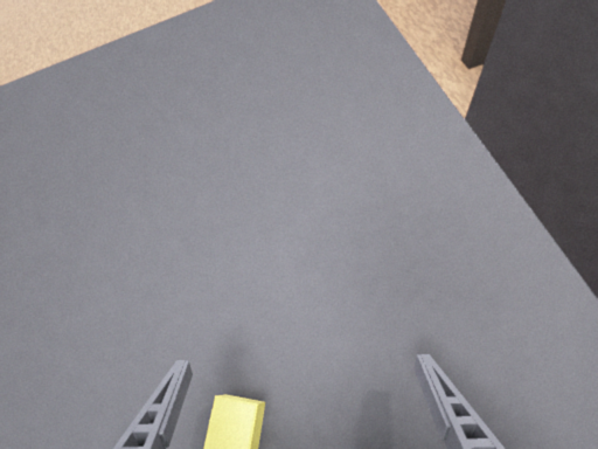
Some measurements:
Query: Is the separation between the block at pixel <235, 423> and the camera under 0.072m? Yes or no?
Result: no
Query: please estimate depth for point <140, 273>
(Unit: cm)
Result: 22.2cm
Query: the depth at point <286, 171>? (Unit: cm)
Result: 23.4cm
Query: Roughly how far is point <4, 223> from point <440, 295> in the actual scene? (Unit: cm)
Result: 36.6cm
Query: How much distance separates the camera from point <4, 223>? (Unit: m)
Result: 0.277m
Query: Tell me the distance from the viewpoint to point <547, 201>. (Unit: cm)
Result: 53.1cm
